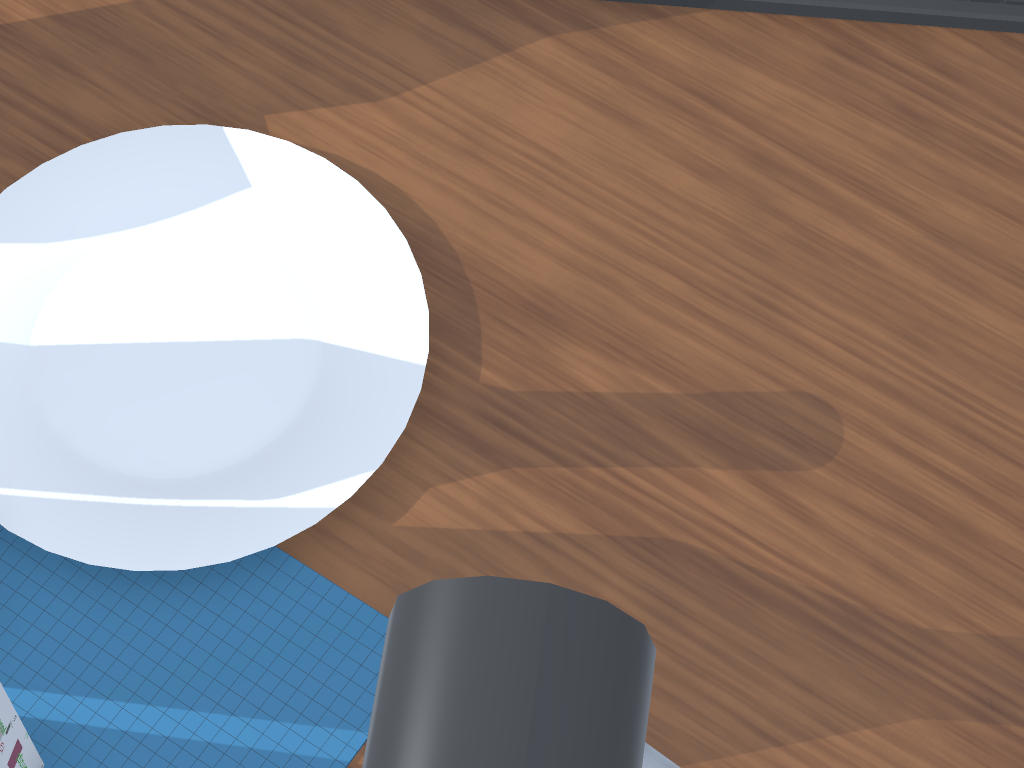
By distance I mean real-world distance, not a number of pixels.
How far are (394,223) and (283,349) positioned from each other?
8.8 cm

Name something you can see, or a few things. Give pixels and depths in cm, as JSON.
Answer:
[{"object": "plate", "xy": [197, 346], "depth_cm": 123.6}]

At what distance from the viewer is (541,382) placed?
48.42 inches

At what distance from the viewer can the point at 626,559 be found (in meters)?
1.182

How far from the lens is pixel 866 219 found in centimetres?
127.3

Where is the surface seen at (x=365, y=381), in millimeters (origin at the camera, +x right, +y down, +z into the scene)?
(-73, -1, 1216)

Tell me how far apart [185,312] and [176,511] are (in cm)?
11.6

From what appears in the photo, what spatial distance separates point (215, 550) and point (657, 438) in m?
0.225

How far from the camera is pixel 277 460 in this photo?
1200 millimetres

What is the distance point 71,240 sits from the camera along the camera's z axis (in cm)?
126.3

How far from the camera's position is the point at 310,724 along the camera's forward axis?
1.142 metres

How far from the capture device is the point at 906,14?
4.342 feet

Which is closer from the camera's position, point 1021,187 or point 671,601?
point 671,601

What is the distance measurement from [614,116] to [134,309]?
0.275m

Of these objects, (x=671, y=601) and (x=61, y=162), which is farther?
(x=61, y=162)

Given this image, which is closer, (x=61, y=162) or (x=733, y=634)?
(x=733, y=634)

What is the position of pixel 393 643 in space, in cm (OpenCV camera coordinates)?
(-3.7, 8.1, 76.7)

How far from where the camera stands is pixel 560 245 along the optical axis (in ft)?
4.162
